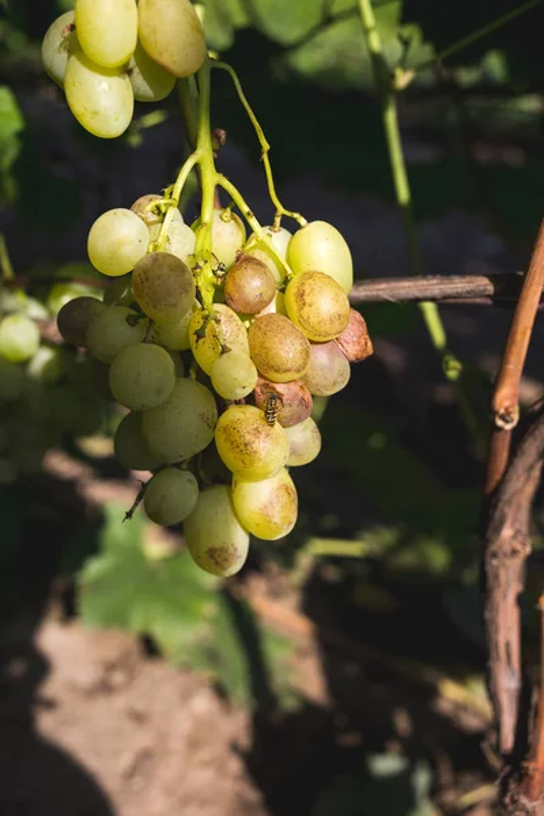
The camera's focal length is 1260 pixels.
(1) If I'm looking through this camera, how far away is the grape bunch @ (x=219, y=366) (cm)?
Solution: That's 34.5 cm.
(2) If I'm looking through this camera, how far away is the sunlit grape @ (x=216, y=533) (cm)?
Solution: That's 37.2 cm.
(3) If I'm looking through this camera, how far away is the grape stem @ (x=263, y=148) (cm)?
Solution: That's 35.4 cm.
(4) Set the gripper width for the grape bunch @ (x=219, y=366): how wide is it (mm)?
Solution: roughly 85 mm
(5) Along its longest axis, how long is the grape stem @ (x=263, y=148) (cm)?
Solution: It's 5.1 cm long.
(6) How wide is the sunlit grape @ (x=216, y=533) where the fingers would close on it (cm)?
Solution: Just about 1.8 cm.
